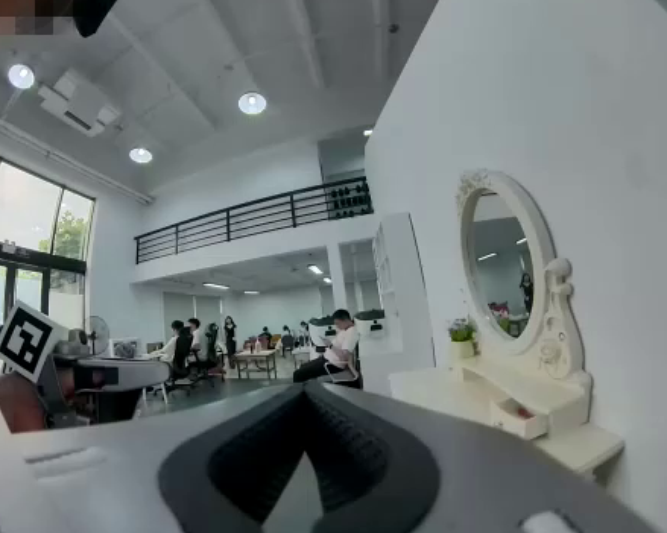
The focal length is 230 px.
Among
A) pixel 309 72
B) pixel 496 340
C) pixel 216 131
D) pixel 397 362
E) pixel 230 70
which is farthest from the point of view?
pixel 216 131

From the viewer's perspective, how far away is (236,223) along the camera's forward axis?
4.582 m

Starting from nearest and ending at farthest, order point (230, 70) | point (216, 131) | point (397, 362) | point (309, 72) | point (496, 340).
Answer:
1. point (496, 340)
2. point (397, 362)
3. point (230, 70)
4. point (309, 72)
5. point (216, 131)

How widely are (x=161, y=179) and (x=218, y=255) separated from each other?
302.8 centimetres

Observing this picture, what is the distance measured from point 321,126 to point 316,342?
4610 millimetres

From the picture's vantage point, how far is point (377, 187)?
332.4cm

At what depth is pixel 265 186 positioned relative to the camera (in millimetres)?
4787

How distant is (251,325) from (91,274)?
13.480 feet

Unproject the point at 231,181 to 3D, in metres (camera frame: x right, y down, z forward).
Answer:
(-2.354, -2.029, 4.879)

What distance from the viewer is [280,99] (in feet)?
14.127

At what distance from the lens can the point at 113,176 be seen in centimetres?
385.6

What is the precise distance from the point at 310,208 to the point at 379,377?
3.579 m

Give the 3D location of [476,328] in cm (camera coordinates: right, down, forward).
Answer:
(66.7, 28.2, 97.5)

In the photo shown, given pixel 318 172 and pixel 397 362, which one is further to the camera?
pixel 318 172

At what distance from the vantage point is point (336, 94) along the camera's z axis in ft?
14.760

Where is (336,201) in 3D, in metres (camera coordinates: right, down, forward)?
(0.074, -1.319, 4.553)

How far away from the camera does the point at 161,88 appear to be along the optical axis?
307.8 cm

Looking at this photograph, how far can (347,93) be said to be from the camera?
451.4 cm

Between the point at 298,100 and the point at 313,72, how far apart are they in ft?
2.472

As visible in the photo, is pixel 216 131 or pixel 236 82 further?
pixel 216 131

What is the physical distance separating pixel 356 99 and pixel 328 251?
360.1 centimetres

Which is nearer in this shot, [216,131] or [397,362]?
[397,362]

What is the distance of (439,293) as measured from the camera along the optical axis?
5.019 feet
